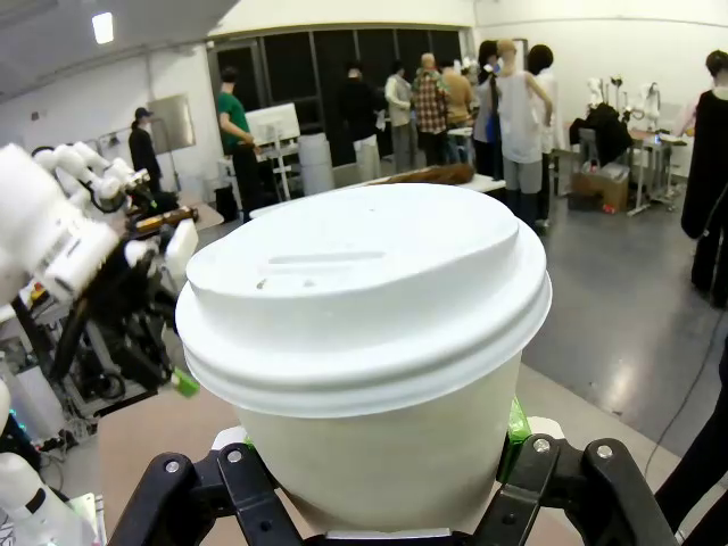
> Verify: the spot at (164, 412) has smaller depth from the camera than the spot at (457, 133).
yes
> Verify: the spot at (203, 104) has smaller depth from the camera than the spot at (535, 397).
no
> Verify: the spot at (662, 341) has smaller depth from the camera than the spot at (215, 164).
yes
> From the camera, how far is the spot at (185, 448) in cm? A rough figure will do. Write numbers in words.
sixty-seven centimetres
